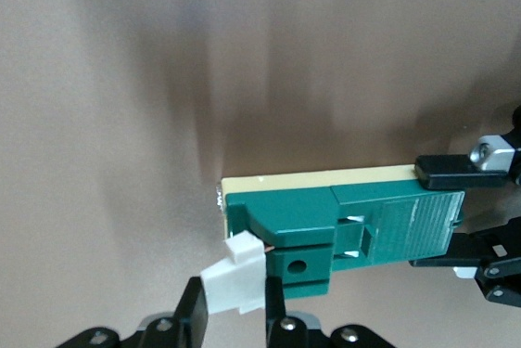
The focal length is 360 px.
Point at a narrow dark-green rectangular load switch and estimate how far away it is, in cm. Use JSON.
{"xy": [324, 223], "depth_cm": 15.2}
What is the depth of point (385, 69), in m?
0.163
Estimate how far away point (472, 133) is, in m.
0.187
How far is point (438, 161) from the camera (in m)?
0.172
